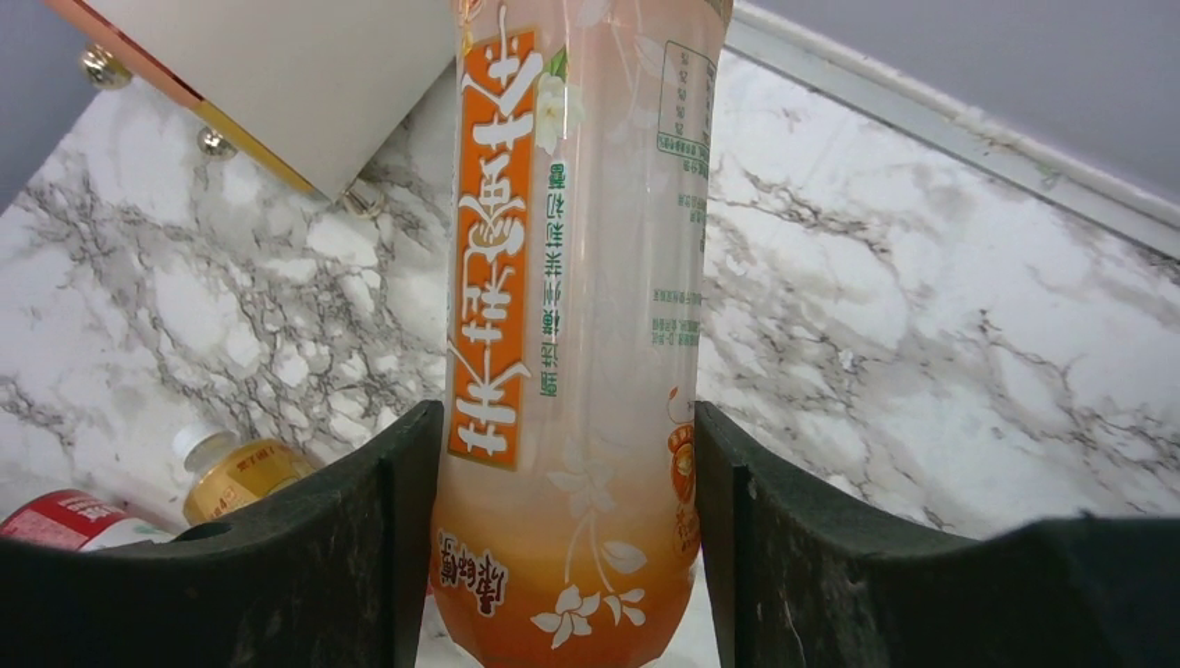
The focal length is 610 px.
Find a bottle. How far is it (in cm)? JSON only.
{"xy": [562, 525], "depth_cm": 11.3}
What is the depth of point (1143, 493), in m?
0.321
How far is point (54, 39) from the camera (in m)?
0.473
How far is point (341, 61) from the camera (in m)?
0.289
